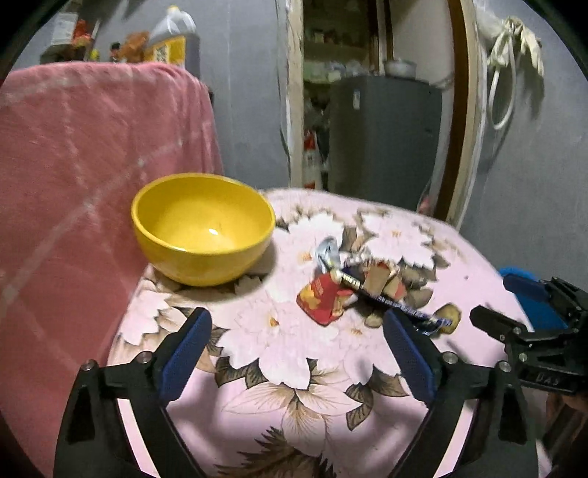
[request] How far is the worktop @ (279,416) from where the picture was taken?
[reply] 11.2 cm
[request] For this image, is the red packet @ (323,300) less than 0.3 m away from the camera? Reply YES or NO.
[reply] YES
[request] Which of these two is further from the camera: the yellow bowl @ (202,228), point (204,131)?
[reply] point (204,131)
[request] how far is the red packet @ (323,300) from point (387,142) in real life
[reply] 103.5 cm
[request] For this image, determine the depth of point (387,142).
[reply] 94.0 cm
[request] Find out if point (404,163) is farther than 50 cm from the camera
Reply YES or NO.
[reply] YES
